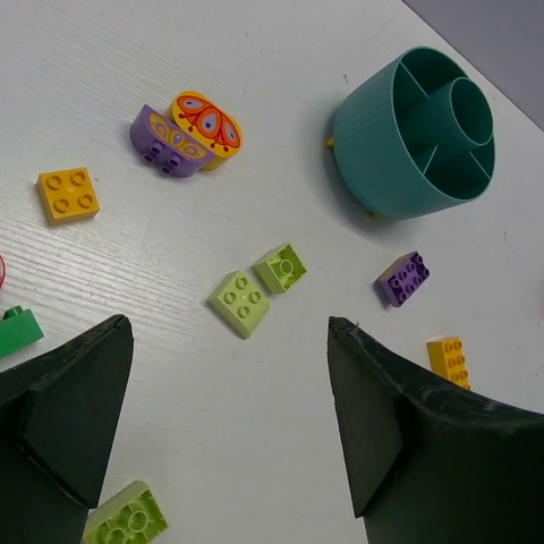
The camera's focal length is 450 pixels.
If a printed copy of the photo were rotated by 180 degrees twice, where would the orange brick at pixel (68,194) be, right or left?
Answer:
Left
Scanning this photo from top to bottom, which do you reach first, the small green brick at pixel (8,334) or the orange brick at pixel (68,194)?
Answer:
The orange brick
